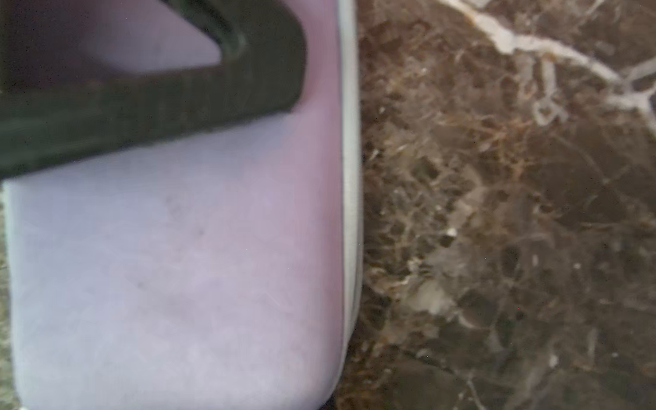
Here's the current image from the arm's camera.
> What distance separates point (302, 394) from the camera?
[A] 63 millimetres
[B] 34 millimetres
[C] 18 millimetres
[A] 63 millimetres
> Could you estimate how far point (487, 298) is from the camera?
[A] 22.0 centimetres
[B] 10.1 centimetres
[B] 10.1 centimetres
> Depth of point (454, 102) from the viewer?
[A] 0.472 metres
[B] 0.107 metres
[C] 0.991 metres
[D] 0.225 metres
[B] 0.107 metres
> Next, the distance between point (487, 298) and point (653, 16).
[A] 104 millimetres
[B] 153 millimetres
[A] 104 millimetres
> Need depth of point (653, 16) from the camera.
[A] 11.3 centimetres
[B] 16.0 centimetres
[A] 11.3 centimetres
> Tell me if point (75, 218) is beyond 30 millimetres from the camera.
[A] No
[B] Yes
[B] Yes
